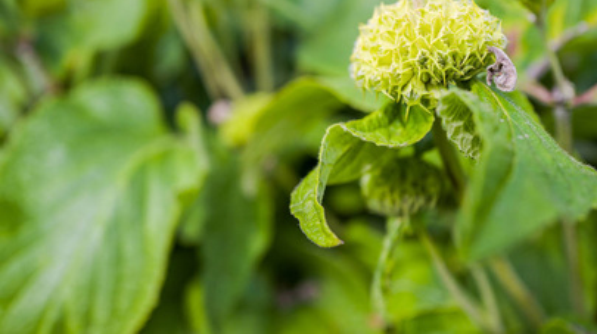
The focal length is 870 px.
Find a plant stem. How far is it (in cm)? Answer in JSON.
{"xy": [566, 143], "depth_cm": 28.9}
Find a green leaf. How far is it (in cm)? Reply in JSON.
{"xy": [230, 234], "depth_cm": 37.1}
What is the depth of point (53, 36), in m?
0.501
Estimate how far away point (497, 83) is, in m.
0.228
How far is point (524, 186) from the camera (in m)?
0.200
